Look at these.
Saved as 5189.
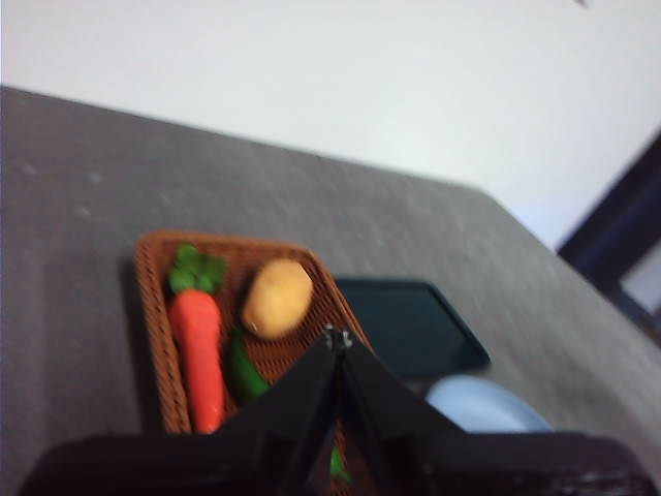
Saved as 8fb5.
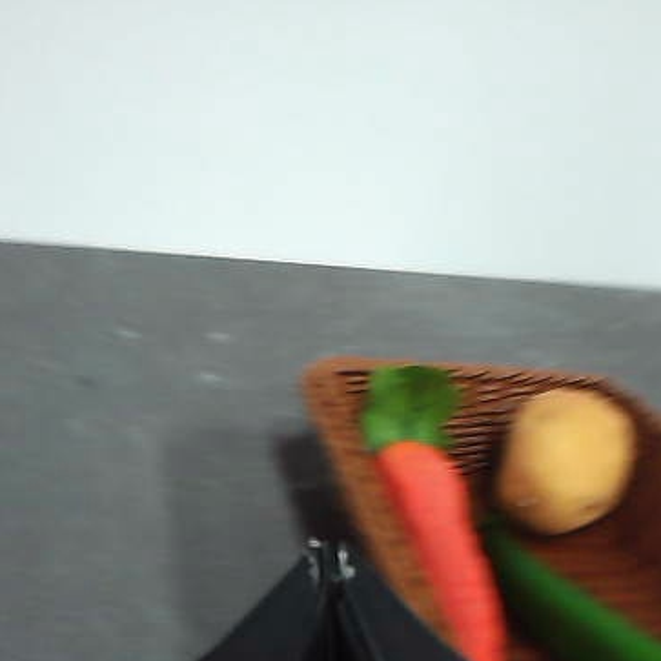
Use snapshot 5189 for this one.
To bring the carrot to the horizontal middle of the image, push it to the right.
